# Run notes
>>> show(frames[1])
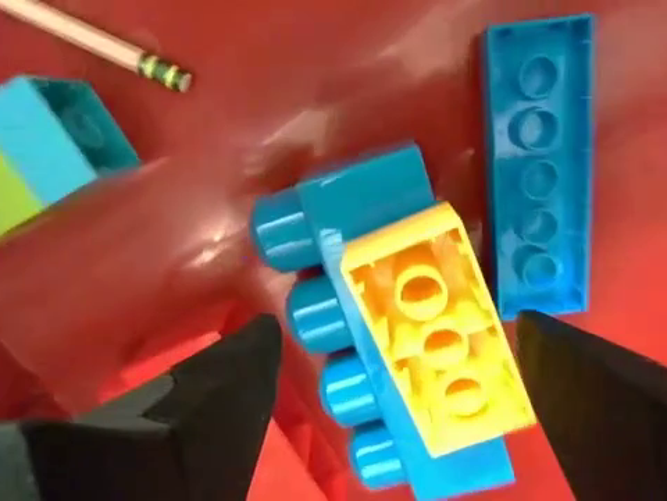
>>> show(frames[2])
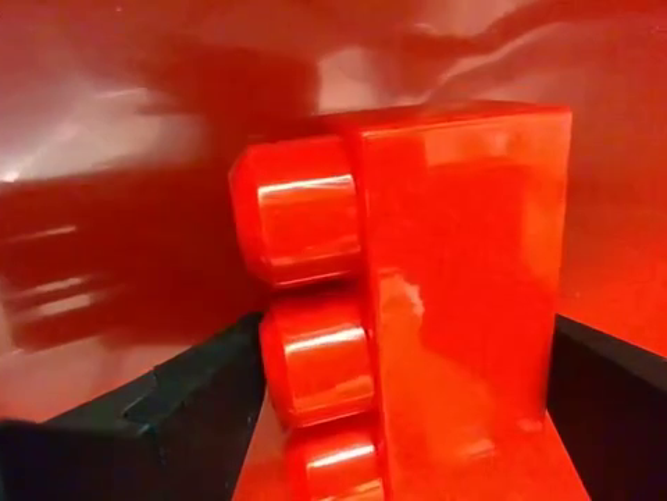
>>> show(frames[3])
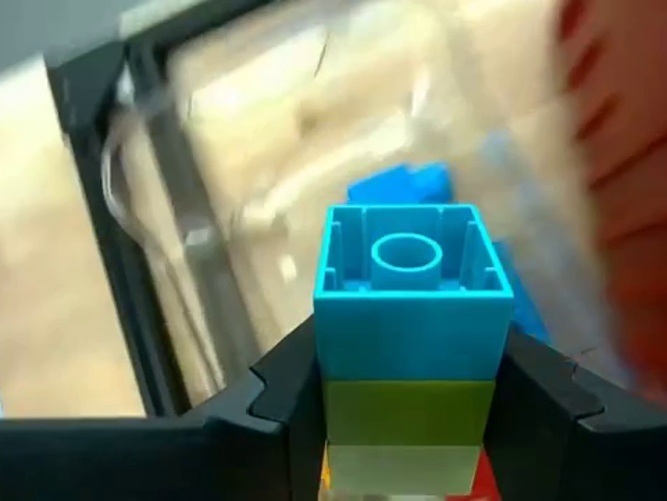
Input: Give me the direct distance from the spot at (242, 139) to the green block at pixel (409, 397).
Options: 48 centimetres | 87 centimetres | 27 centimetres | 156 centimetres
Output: 27 centimetres
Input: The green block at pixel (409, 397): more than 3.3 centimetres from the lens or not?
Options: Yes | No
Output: Yes
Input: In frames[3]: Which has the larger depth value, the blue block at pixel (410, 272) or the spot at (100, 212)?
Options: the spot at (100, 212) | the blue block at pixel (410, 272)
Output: the spot at (100, 212)
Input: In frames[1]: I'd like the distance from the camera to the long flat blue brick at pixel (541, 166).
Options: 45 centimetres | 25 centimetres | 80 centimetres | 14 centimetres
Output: 14 centimetres
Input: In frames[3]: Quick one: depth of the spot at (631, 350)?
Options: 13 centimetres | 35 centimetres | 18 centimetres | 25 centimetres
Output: 25 centimetres
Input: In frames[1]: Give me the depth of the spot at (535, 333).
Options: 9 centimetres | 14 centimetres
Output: 9 centimetres
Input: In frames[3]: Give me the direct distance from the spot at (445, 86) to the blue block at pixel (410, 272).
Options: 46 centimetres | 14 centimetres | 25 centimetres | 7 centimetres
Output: 25 centimetres
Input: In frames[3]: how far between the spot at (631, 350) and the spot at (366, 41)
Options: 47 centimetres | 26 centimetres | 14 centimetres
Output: 26 centimetres
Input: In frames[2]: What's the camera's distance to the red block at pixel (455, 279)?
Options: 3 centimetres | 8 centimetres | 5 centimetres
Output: 8 centimetres
